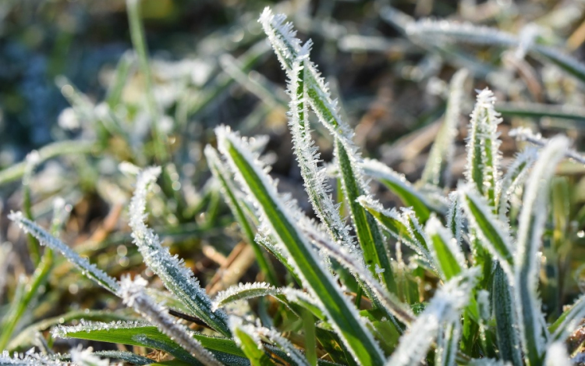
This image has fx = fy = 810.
Depth estimate for the sunlit grass blade at (x=336, y=129), please.
16.5 cm
